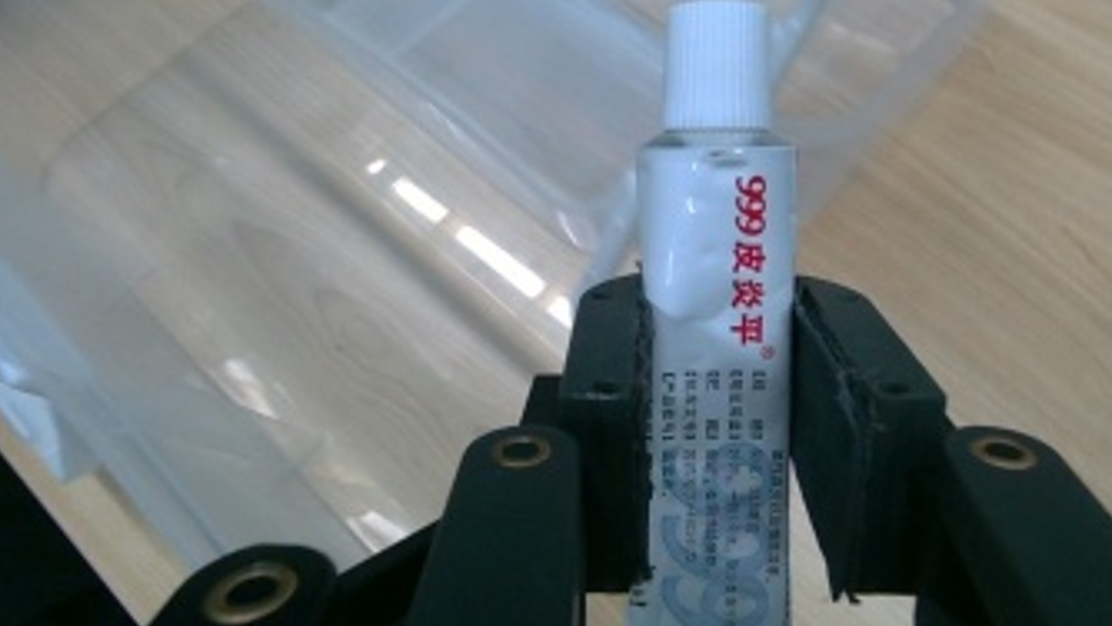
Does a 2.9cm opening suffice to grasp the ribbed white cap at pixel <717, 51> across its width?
Yes.
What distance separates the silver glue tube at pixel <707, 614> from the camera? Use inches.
Around 3.7in.
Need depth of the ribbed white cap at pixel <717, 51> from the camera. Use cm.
Estimated at 9.9cm.
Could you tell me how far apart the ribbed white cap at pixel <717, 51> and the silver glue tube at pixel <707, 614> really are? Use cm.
It comes to 7.5cm.
